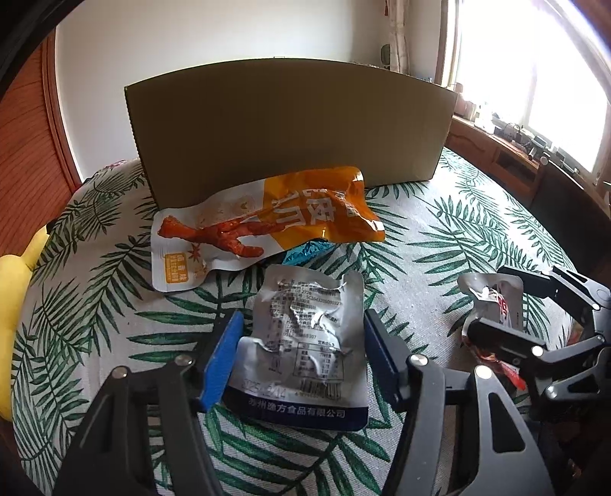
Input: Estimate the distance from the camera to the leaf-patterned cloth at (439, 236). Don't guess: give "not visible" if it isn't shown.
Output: 0.187 m
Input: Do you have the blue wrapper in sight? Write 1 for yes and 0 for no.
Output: 1
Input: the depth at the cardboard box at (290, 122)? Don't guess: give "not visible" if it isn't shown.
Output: 0.143 m
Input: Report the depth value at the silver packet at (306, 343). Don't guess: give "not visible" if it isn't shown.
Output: 0.103 m
